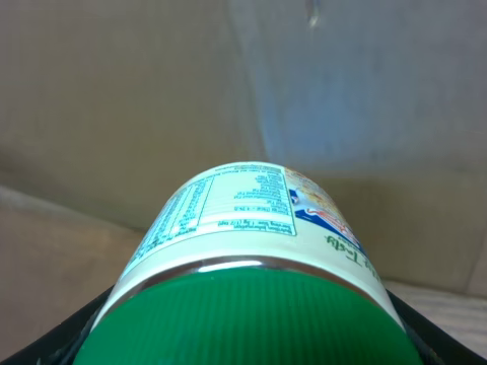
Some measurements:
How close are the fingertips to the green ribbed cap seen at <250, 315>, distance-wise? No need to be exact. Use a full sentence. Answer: Measured at the fingertips, my distance to the green ribbed cap seen at <250, 315> is 4 cm.
